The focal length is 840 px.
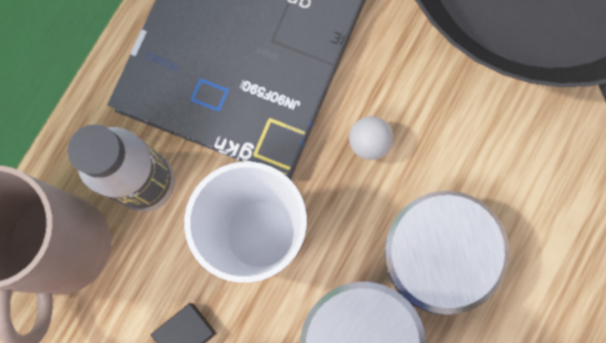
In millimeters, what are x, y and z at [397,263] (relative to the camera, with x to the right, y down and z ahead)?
(64, 63, 565)

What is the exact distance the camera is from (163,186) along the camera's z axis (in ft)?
1.94

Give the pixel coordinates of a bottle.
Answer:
[121,167]

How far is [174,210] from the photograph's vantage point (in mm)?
619

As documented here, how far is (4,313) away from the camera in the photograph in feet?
1.69

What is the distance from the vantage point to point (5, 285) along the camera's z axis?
501 mm

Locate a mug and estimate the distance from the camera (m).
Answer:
(8,235), 0.613 m

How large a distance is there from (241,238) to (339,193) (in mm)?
77

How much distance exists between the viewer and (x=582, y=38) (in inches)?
24.22

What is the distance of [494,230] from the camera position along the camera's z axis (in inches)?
22.21

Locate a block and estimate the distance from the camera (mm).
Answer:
(183, 334), 589 mm

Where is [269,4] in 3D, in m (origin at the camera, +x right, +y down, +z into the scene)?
(-0.024, -0.122, 0.622)

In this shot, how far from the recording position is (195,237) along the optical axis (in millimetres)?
540

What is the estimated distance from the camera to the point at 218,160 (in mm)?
623

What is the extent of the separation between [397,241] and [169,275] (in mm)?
167

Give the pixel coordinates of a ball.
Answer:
(371,137)
